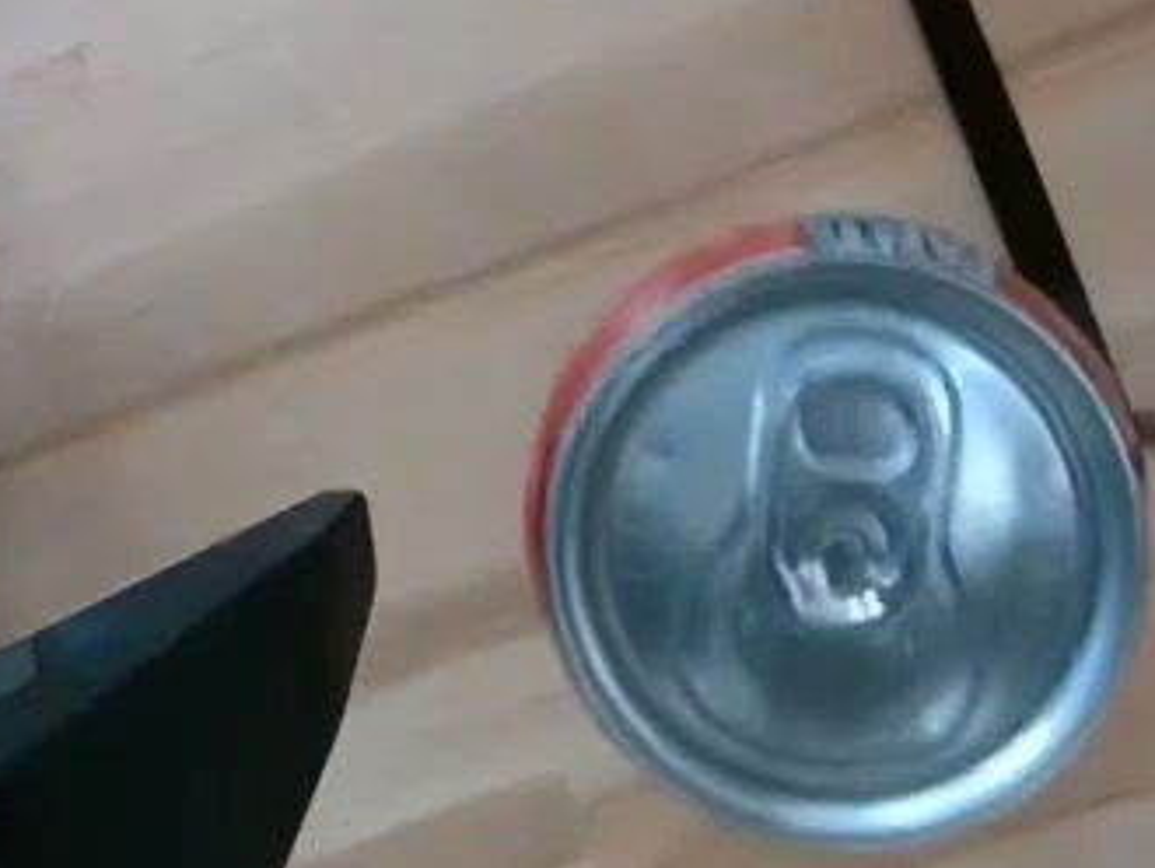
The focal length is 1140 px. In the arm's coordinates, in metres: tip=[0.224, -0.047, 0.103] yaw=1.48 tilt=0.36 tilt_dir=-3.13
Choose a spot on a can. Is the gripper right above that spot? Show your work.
Can: at (838, 491)
Spot straight below the gripper: (800, 544)
Offset right in the image ~ 0.004 m
Offset up in the image ~ 0.005 m
Image right, in the arm's axes = (cos(yaw), sin(yaw)) = (cos(1.48), sin(1.48)) = (0.091, 0.996)
Image up, in the arm's axes = (-sin(yaw), cos(yaw)) = (-0.996, 0.091)
Move = offset right * image right + offset up * image up = 0.004 * (0.091, 0.996) + 0.005 * (-0.996, 0.091) = (-0.005, 0.004) m
Goal = tip + move = (0.224, -0.047) + (-0.005, 0.004) = (0.219, -0.043) m
Length of the move = sqrt((-0.005)**2 + 0.004**2) = 0.006 m
Lined up (within 0.02 m)? 0.006 < 0.02, so yes
